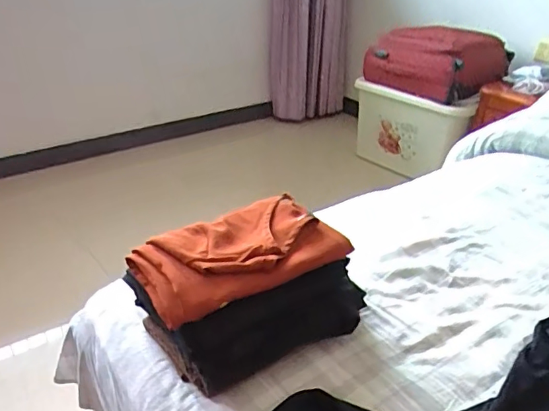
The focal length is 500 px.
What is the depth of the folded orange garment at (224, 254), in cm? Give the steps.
Edges: (152, 307), (338, 231)
True size ~ 26.6 cm
Apparent size = sqrt((338 - 152)**2 + (307 - 231)**2) = 201 px
Distance = focal length * true size / apparent size = 500 * 26.6 / 201 = 66.2 cm
